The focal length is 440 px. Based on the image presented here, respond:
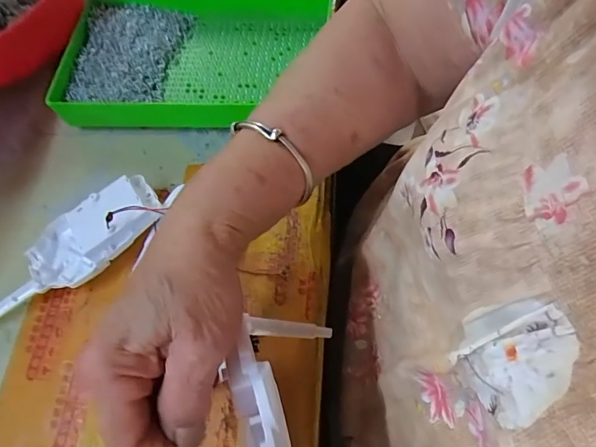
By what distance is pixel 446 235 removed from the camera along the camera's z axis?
21.1 cm

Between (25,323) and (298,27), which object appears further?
(298,27)

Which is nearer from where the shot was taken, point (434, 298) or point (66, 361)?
point (434, 298)

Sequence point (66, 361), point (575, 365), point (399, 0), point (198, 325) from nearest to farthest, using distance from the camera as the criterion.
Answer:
point (575, 365) < point (198, 325) < point (399, 0) < point (66, 361)

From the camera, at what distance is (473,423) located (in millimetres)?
210

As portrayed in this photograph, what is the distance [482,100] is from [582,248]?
8.2 centimetres

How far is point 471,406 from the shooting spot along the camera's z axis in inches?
8.23

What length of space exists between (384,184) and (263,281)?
0.567 feet

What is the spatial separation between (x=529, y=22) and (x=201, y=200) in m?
0.18

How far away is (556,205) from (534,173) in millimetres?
16

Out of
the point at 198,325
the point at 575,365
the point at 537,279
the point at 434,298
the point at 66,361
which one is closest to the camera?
the point at 575,365

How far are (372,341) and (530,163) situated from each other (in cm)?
18.1

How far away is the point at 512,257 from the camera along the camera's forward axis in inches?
7.10

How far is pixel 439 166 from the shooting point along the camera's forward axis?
0.710ft

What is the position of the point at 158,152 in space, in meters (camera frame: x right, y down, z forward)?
(-0.125, -0.064, 0.408)

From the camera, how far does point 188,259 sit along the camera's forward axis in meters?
0.21

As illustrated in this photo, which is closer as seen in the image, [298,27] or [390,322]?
[390,322]

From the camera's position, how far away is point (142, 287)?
20.6 centimetres

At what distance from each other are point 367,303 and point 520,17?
0.681 feet

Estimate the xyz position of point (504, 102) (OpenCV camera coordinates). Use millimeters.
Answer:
(92, -54, 191)

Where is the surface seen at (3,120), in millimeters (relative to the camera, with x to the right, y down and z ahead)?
(-272, -94, 428)

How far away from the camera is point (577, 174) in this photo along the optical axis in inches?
6.29

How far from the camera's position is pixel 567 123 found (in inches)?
6.30
